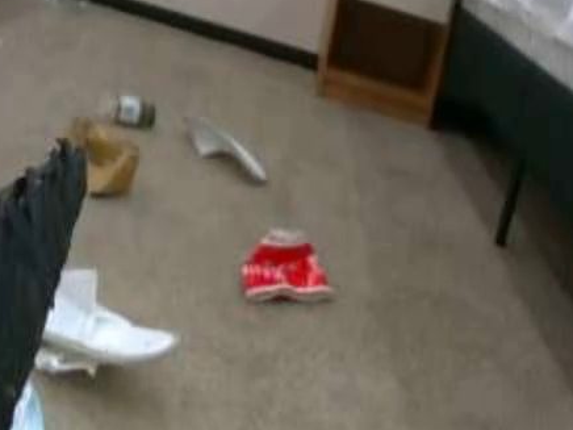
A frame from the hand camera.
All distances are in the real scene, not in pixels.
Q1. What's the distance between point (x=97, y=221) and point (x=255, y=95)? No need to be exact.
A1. 95 cm

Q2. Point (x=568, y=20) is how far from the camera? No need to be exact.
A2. 119 cm

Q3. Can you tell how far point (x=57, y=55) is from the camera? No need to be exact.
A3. 183 cm

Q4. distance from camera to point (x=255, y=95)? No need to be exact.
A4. 201 cm

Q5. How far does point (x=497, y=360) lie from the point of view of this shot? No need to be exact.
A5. 110 cm

